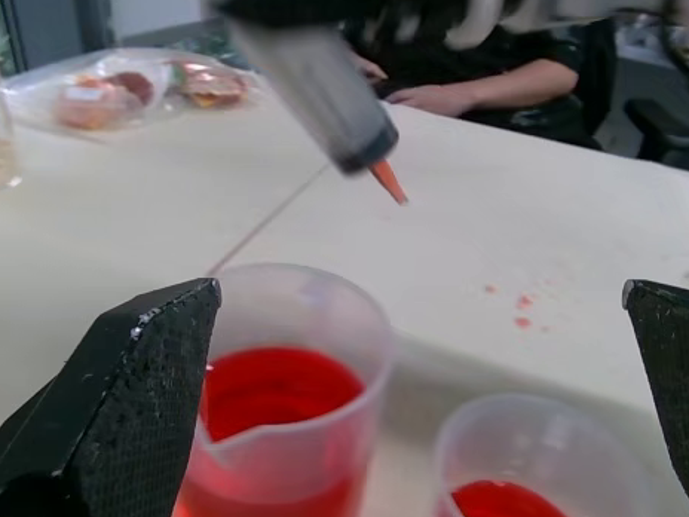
Comparing how far the person at (516, 63) and pixel (514, 379) are from the camera, the farther is the person at (516, 63).
Taking depth into account, the person at (516, 63) and pixel (162, 63) are 679 millimeters apart.
Of the pair pixel (254, 46) and pixel (162, 63), the one farther out is pixel (162, 63).
In this image, the depth of pixel (168, 434) is roughly 78 millimeters.
